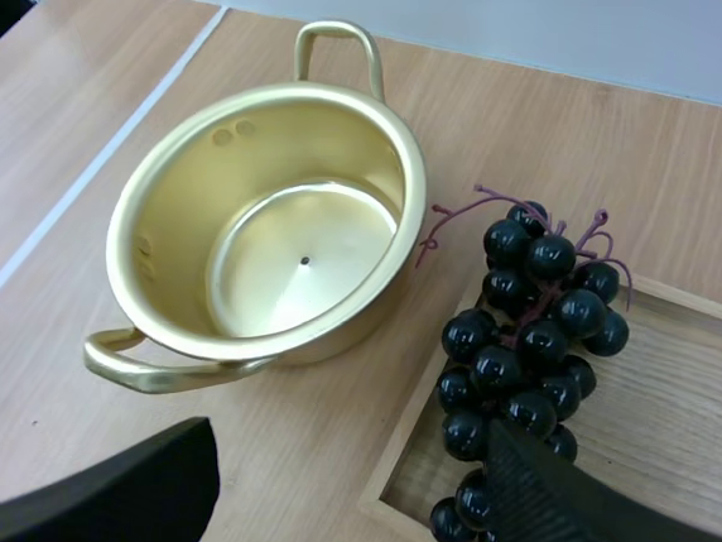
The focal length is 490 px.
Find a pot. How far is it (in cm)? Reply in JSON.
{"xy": [265, 228], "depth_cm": 31.3}
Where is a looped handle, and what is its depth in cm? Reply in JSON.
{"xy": [321, 28], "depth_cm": 26.2}
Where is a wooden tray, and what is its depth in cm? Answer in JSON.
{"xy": [691, 423], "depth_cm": 22.6}
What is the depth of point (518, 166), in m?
0.311
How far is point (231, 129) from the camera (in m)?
0.278
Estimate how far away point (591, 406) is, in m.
0.236
